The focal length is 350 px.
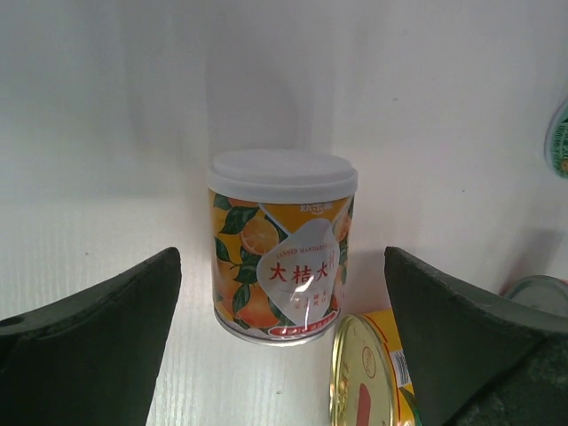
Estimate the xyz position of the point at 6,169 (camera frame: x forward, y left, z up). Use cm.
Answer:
(15.2, 12.5, 2.0)

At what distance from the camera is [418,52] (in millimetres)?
192

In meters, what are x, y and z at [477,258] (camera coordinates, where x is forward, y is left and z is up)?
(0.256, -0.143, -0.034)

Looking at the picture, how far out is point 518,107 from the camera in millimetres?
224

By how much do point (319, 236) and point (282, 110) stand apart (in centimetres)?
7.8

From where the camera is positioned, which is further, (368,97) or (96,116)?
(368,97)

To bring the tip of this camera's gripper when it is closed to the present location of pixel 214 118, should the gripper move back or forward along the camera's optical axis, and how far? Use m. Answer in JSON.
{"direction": "forward", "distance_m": 0.022}

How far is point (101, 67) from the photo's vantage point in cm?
15.1

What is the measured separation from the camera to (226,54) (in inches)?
6.45

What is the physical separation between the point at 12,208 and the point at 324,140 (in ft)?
0.512

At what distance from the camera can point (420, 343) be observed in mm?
110

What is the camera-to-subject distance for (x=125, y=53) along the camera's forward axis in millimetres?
152

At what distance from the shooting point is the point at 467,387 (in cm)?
8.2

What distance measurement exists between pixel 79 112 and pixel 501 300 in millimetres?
176

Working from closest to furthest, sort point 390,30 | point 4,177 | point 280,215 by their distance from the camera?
point 280,215 < point 4,177 < point 390,30

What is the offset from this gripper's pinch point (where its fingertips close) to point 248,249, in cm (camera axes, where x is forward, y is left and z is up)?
(-1.0, 1.3, 0.4)

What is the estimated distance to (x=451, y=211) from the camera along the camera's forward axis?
0.770 feet

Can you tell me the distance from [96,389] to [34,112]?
126mm

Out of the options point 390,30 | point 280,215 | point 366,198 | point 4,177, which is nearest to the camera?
point 280,215

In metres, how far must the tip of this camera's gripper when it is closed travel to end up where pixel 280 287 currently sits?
0.015

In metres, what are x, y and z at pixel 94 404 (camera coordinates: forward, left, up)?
(0.083, 0.046, -0.046)

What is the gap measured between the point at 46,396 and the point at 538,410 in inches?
3.70

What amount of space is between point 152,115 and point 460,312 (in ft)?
0.492

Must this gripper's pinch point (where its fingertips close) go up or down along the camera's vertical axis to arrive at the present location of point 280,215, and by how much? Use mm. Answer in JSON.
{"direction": "up", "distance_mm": 18}

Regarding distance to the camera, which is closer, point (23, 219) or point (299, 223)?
point (299, 223)

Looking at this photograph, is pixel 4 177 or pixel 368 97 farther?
pixel 368 97

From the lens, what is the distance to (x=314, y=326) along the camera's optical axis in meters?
0.150
